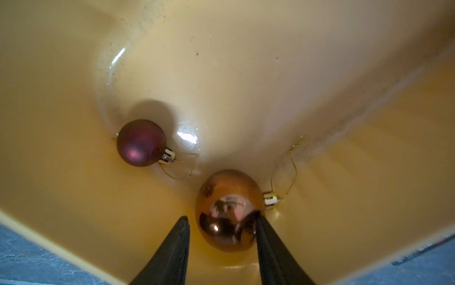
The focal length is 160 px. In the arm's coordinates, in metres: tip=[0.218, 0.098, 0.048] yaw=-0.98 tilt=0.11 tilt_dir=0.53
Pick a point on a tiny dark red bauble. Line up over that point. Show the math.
Tiny dark red bauble: pixel (141, 138)
Going straight down, the gripper lands at: (225, 229)
Offset right in the image ≈ -0.057 m
Offset up in the image ≈ 0.043 m
Image right, in the arm's axes = (cos(yaw), sin(yaw)) = (cos(-0.98), sin(-0.98)) = (0.557, -0.830)
Image up, in the arm's axes = (-sin(yaw), cos(yaw)) = (0.830, 0.557)
Move = offset right × image right + offset up × image up = -0.057 × (0.557, -0.830) + 0.043 × (0.830, 0.557) = (0.004, 0.071) m
Target = tip + move = (0.218, 0.098) + (0.004, 0.071) = (0.222, 0.169) m
Distance to move = √(0.004² + 0.071²) = 0.071 m
Lined up before moving (within 0.02 m)? 0.071 ≥ 0.02, so no
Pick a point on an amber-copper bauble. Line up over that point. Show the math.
Amber-copper bauble: pixel (229, 201)
Going straight down, the gripper lands at: (225, 229)
Offset right in the image ≈ 0.003 m
Offset up in the image ≈ 0.016 m
Image right, in the arm's axes = (cos(yaw), sin(yaw)) = (cos(-0.98), sin(-0.98)) = (0.557, -0.830)
Image up, in the arm's axes = (-sin(yaw), cos(yaw)) = (0.830, 0.557)
Move = offset right × image right + offset up × image up = 0.003 × (0.557, -0.830) + 0.016 × (0.830, 0.557) = (0.015, 0.006) m
Target = tip + move = (0.218, 0.098) + (0.015, 0.006) = (0.233, 0.104) m
Distance to move = √(0.015² + 0.006²) = 0.016 m
Lined up before moving (within 0.02 m)? 0.016 < 0.02, so yes
